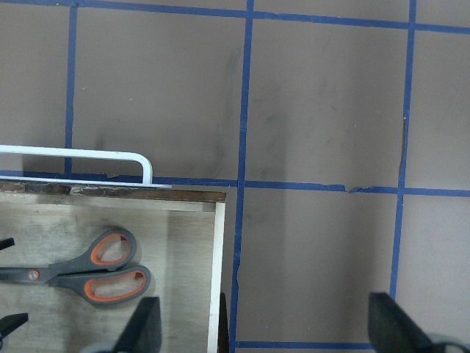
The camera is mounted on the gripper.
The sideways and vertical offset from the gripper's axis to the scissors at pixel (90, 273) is 0.170m to the left and 0.065m down.
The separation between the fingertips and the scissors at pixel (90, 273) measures 0.271m.
